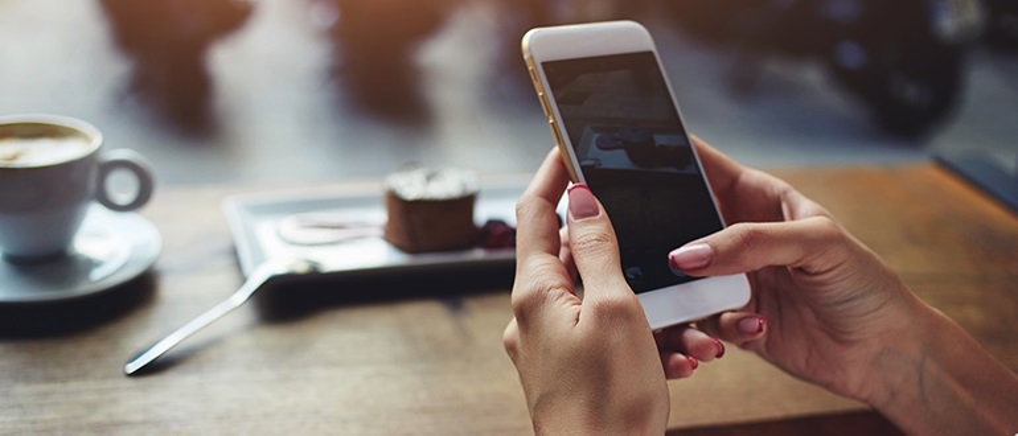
**Question:** Can u tell how long the smartphone at (631, 159) is
A rough figure will do. Spell it out.
**Answer:** sixteen centimetres

**Question:** Test: the smartphone at (631, 159) width greater than 9 centimetres? Yes or no?
**Answer:** no

**Question:** What depth would a depth sensor at the camera report for the metal spoon at (221, 308)? A rough figure will do. Spell it out.
**Answer:** seventy-four centimetres

**Question:** If I'm looking through this camera, how far away is the smartphone at (631, 159)? A rough figure will do. Spell it out.
**Answer:** seventy-one centimetres

